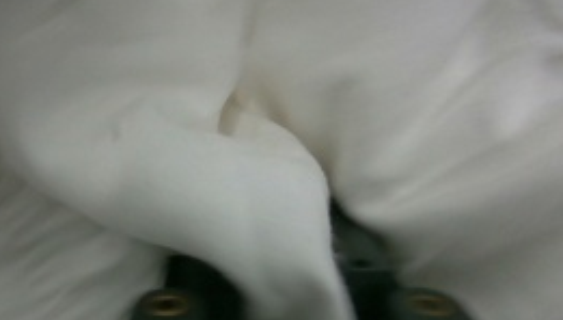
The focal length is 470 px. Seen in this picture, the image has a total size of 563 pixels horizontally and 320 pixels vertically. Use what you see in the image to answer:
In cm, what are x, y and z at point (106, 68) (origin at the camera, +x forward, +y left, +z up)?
(9.8, 3.7, 1.9)

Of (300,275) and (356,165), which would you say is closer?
(300,275)

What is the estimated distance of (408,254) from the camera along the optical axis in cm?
10.9

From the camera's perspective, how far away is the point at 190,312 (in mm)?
68

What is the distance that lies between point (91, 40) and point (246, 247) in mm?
58

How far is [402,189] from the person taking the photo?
0.109 meters

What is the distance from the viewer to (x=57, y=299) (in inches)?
3.46

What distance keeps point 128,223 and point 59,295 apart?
0.072 ft

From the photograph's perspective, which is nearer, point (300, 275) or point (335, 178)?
point (300, 275)

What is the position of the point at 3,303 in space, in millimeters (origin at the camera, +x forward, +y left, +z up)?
(87, 56, -29)

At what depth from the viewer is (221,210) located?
8.3cm

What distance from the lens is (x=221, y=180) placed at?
0.282 ft

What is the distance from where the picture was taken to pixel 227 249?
8.1cm

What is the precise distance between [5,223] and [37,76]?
3.3 cm

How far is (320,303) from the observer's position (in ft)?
0.255

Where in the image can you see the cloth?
(130,135)
